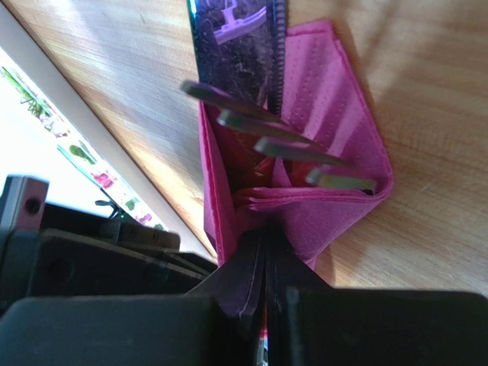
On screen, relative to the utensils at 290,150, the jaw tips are lower.
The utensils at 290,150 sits 76 millimeters from the gripper's fingertips.
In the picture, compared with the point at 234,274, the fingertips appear higher.
